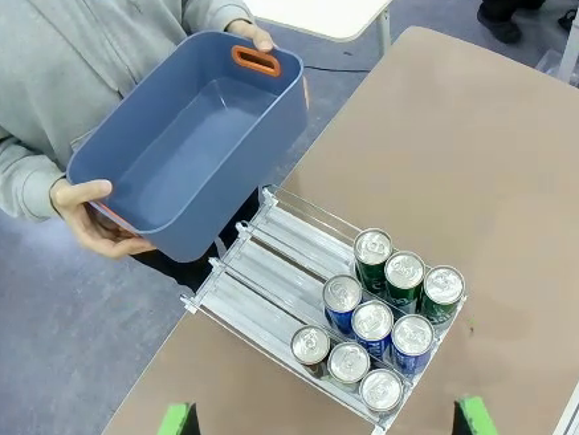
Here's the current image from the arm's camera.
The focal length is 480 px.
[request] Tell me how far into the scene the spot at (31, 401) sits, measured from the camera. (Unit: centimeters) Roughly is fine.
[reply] Approximately 169 centimeters
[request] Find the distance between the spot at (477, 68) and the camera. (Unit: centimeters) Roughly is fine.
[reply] Approximately 91 centimeters
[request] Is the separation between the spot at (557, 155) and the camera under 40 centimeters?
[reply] No
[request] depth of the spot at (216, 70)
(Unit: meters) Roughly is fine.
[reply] Approximately 0.67 meters
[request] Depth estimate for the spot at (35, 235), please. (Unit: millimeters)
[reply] Approximately 2120 millimeters
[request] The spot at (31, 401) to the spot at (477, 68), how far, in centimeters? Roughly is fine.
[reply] Approximately 198 centimeters
